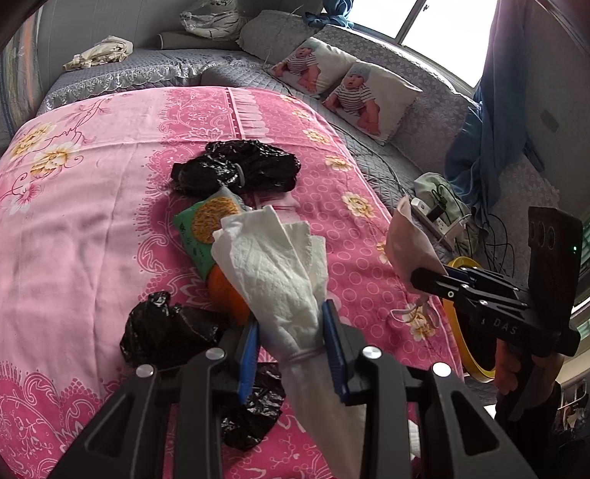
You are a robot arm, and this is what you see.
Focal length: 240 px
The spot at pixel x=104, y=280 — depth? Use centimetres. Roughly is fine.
15 centimetres

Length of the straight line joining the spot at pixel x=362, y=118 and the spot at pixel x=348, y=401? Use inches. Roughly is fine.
44 inches

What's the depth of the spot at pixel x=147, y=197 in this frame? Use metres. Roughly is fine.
0.22 metres

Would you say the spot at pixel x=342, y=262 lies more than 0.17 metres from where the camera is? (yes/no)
Yes

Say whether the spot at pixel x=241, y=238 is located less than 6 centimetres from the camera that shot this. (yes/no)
No

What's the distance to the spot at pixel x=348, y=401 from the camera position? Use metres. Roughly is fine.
0.06 metres

